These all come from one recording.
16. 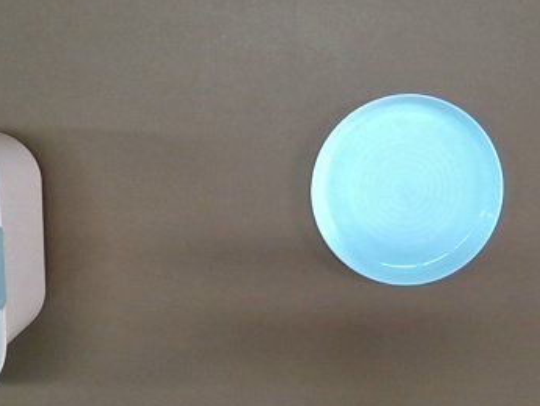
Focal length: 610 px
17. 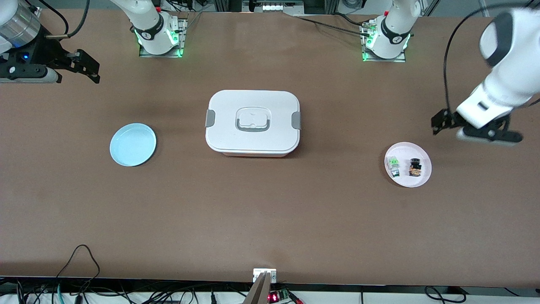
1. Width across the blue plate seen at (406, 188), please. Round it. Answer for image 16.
19 cm
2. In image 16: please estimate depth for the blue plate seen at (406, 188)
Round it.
59 cm
